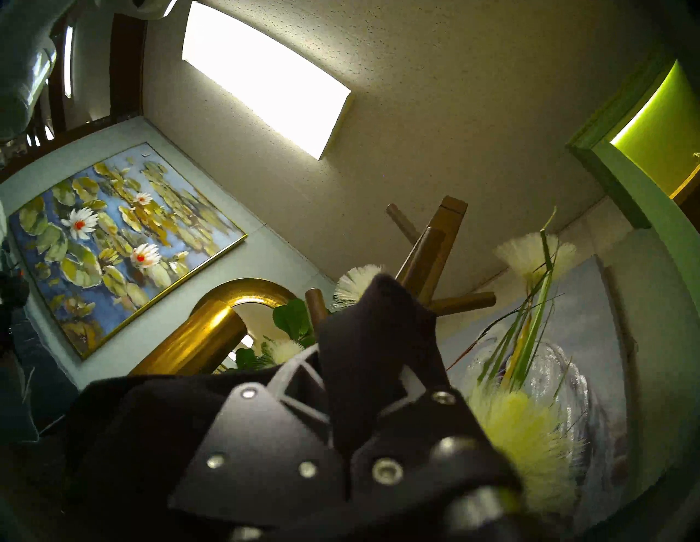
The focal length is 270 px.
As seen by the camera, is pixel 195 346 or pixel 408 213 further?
pixel 408 213

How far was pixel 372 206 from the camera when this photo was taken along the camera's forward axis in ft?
4.81

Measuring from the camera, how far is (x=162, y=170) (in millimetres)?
1797

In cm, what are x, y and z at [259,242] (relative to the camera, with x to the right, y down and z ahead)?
(-61.3, -18.7, 187.3)

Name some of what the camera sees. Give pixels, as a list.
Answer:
- fabric [379, 340]

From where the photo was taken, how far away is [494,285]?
1.23 metres

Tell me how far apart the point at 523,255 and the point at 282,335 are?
1436mm

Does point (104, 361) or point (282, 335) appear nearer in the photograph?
point (104, 361)

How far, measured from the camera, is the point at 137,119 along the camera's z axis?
1951 millimetres

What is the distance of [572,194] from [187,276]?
6.467 feet

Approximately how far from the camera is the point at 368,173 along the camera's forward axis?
1.36 metres

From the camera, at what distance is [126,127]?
73.14 inches

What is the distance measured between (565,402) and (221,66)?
6.827ft

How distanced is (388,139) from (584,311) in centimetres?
103.4

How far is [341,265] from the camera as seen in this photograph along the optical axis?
1862mm

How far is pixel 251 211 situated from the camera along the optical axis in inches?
77.88

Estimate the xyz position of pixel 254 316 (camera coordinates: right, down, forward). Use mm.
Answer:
(-560, 290, 1608)

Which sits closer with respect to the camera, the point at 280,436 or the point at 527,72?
the point at 280,436
